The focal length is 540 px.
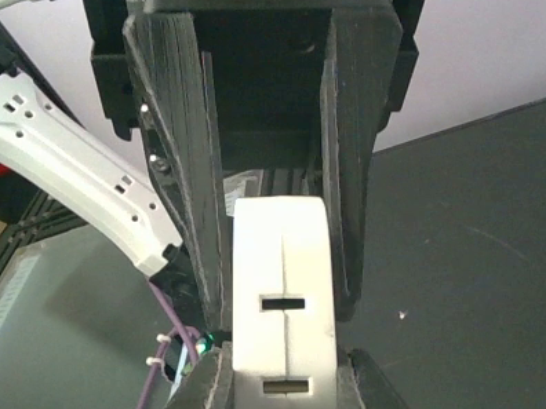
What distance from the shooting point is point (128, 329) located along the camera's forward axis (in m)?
0.65

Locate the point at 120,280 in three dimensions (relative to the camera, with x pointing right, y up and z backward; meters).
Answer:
(-0.206, -0.102, -0.730)

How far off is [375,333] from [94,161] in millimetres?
287

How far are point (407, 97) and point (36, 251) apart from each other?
645 millimetres

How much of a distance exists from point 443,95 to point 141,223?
17.85 inches

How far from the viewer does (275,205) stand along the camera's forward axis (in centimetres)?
11.0

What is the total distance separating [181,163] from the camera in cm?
13.0

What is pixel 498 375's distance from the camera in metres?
0.41

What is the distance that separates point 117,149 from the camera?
0.81 m

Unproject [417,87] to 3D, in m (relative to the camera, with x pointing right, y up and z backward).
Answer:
(0.188, 0.153, -0.700)

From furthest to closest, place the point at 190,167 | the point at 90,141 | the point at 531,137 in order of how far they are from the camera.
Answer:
the point at 531,137, the point at 90,141, the point at 190,167

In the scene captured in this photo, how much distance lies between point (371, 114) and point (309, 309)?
62 mm

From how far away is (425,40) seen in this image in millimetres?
657

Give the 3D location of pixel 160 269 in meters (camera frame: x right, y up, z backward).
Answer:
(-0.092, -0.053, -0.445)

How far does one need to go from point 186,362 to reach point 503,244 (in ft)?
1.10

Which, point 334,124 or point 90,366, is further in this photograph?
point 90,366

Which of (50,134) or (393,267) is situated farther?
(393,267)

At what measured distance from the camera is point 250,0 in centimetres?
14.7

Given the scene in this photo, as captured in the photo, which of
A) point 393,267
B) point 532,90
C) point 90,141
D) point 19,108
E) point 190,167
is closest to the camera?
point 190,167

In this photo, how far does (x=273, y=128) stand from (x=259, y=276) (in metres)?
0.09

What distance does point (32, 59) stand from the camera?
72.5 cm

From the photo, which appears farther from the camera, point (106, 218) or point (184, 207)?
point (106, 218)

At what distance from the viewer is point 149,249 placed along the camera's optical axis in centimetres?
43.7
